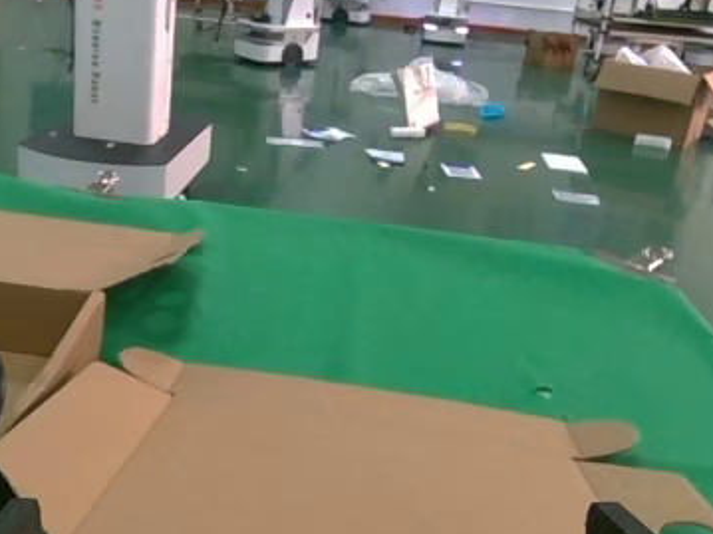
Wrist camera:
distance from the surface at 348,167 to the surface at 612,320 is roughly 292.5 centimeters
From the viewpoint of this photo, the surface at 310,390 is 49.2 centimeters away.
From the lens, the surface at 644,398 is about 55.8 centimeters away.
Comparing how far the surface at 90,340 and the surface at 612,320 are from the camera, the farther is the surface at 612,320.
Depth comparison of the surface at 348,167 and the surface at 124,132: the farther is the surface at 348,167.
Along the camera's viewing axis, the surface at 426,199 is 327.3 centimeters out.
